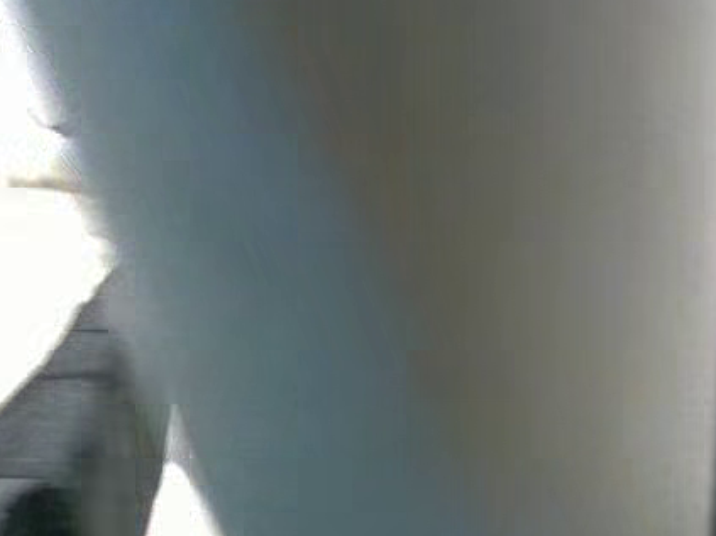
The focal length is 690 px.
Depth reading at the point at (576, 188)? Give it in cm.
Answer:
The point at (576, 188) sits 5.0 centimetres from the camera.
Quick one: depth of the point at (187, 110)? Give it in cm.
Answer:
The camera's distance to the point at (187, 110) comes out to 4.7 centimetres.
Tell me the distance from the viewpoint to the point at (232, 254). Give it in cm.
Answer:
From where the picture was taken, the point at (232, 254) is about 5.1 centimetres away.
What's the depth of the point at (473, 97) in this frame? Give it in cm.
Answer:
Along the camera's viewing axis, the point at (473, 97) is 4.5 centimetres out.
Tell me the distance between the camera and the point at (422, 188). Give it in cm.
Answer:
In this image, the depth of the point at (422, 188) is roughly 4.8 centimetres.
